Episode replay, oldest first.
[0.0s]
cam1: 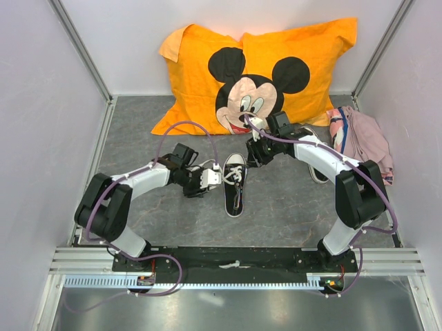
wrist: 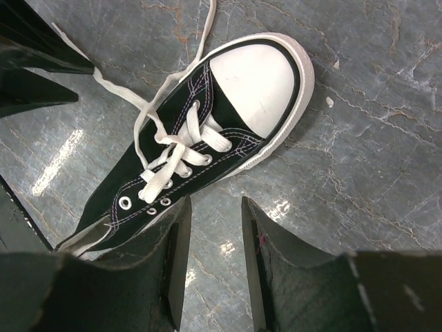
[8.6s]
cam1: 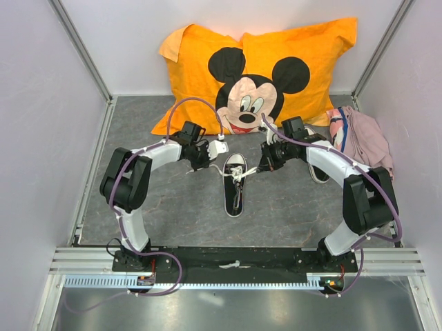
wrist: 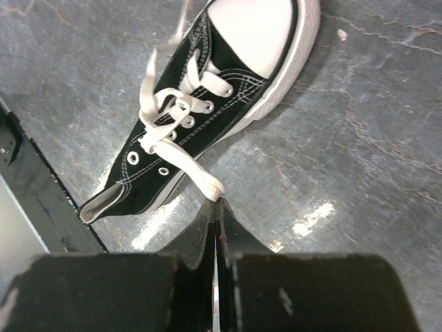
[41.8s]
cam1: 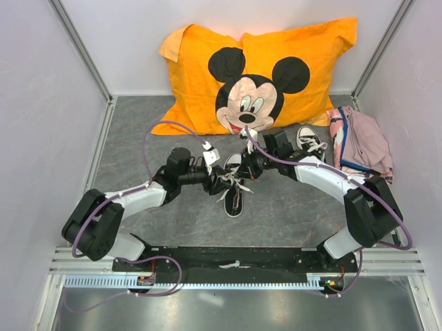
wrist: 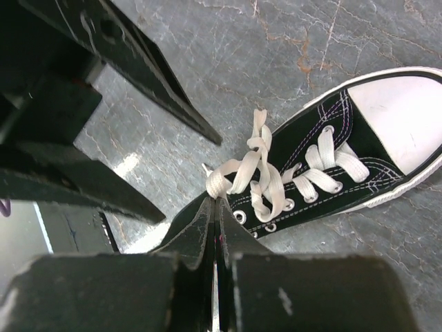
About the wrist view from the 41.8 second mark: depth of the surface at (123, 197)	15.8 centimetres.
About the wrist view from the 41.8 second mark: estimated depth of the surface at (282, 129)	21.9 centimetres.
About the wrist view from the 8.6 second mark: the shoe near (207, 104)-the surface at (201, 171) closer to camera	The surface at (201, 171).
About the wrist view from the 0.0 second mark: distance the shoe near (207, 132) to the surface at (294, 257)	12.5 centimetres.
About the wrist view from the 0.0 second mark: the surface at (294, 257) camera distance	7.1 centimetres.
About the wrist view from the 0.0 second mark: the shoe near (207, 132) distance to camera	18.3 centimetres.
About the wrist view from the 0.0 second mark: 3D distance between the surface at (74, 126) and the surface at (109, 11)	12.3 centimetres.
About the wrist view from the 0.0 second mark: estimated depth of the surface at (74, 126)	29.4 centimetres.
